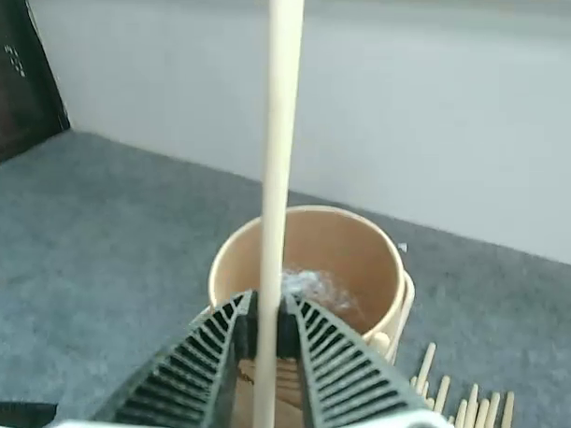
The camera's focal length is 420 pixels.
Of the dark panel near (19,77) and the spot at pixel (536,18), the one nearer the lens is the spot at pixel (536,18).
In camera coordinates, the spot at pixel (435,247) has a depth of 43.8 cm.
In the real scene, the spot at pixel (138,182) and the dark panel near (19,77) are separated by 25.5 cm, point to point.
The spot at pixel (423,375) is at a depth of 31.6 cm.
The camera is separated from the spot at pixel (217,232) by 47.2 cm.
